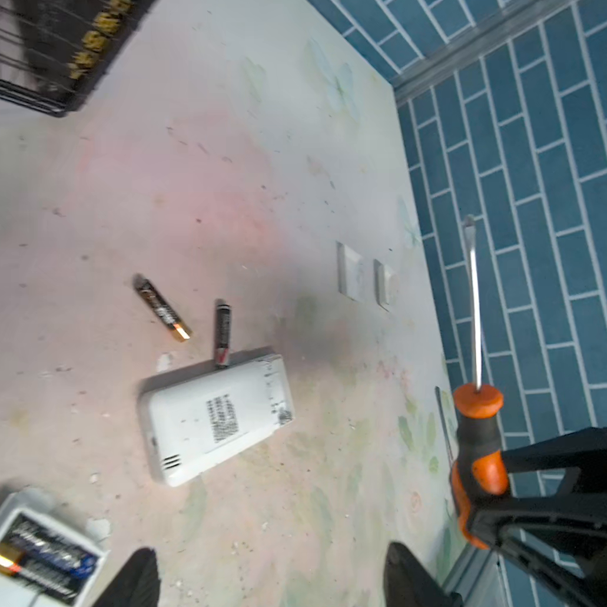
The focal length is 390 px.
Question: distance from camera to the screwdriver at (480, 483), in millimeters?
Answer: 168

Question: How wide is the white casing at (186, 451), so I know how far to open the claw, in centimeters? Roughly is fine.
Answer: 5

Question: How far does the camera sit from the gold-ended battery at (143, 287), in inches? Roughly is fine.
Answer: 10

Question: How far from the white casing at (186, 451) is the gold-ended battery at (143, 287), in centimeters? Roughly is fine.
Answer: 10

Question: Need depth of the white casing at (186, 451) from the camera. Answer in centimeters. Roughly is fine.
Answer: 24

